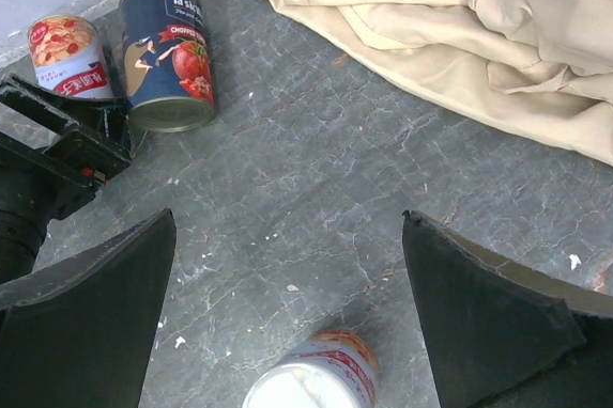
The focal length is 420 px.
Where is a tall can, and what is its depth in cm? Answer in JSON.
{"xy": [321, 387], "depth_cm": 20.8}
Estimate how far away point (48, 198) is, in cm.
29.4
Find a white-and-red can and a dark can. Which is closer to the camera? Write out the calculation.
White-and-red can: at (64, 45), depth ~ 37.8 cm
Dark can: at (169, 91), depth ~ 32.9 cm
Depths: 32.9 < 37.8
Closer to the camera: dark can
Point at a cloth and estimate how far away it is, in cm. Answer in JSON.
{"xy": [500, 20], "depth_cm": 28.5}
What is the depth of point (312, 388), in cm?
20.9
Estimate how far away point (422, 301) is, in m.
0.128
